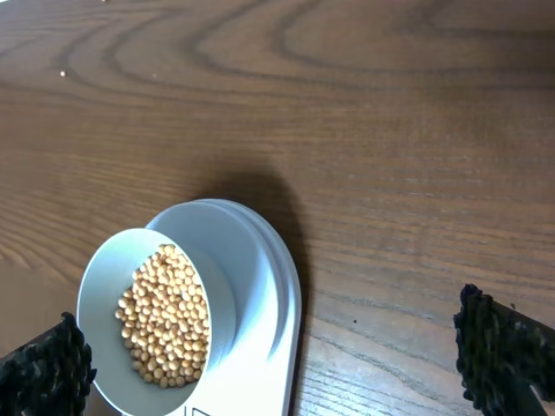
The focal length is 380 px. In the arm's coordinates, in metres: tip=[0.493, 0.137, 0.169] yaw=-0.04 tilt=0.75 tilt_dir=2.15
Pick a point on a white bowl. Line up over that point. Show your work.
White bowl: at (138, 398)
Spot straight below the gripper: (385, 296)
Gap right in the picture ~ -0.150 m
Gap up in the picture ~ -0.068 m
Picture right, in the arm's axes = (cos(yaw), sin(yaw)) = (cos(-0.04), sin(-0.04)) = (0.999, -0.040)
Picture up, in the arm's axes = (-sin(yaw), cos(yaw)) = (0.040, 0.999)
Move = gap right * picture right + gap up * picture up = -0.150 * (0.999, -0.040) + (-0.068) * (0.040, 0.999) = (-0.153, -0.062) m
Goal = tip + move = (0.493, 0.137) + (-0.153, -0.062) = (0.340, 0.075) m
Length of the move = sqrt((-0.153)**2 + (-0.062)**2) = 0.165 m
Lined up to begin with (within 0.02 m)? 0.165 >= 0.02, so no
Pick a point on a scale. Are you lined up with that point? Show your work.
Scale: at (214, 225)
Spot straight below the gripper: (385, 296)
Gap right in the picture ~ -0.109 m
Gap up in the picture ~ 0.048 m
Picture right, in the arm's axes = (cos(yaw), sin(yaw)) = (cos(-0.04), sin(-0.04)) = (0.999, -0.040)
Picture up, in the arm's axes = (-sin(yaw), cos(yaw)) = (0.040, 0.999)
Move = gap right * picture right + gap up * picture up = -0.109 * (0.999, -0.040) + 0.048 * (0.040, 0.999) = (-0.107, 0.052) m
Goal = tip + move = (0.493, 0.137) + (-0.107, 0.052) = (0.386, 0.189) m
Length of the move = sqrt((-0.107)**2 + 0.052**2) = 0.119 m
Lined up (within 0.02 m)? 0.119 >= 0.02, so no
